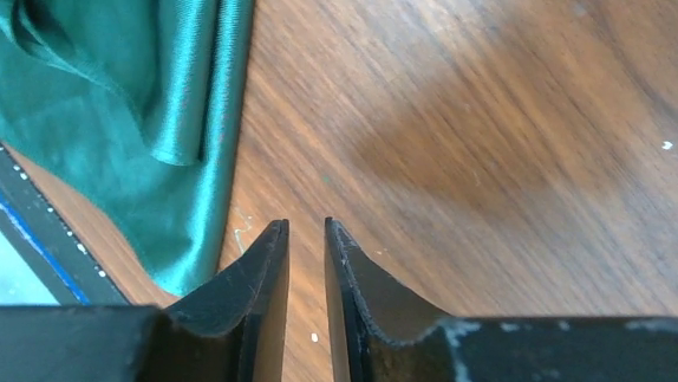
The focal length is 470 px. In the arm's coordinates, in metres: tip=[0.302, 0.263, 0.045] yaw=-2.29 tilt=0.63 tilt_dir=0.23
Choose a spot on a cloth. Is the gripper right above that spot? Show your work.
Cloth: at (93, 0)
Spot straight below the gripper: (353, 180)
Offset right in the image ≈ -0.130 m
Offset up in the image ≈ 0.054 m
Image right, in the arm's axes = (cos(yaw), sin(yaw)) = (cos(-2.29), sin(-2.29)) = (-0.659, -0.752)
Image up, in the arm's axes = (-sin(yaw), cos(yaw)) = (0.752, -0.659)
Move = offset right · image right + offset up · image up = -0.130 · (-0.659, -0.752) + 0.054 · (0.752, -0.659) = (0.126, 0.062) m
Target = tip + move = (0.302, 0.263) + (0.126, 0.062) = (0.428, 0.325) m
Length of the move = √(0.126² + 0.062²) = 0.140 m
Lined up (within 0.02 m)? 0.140 ≥ 0.02, so no
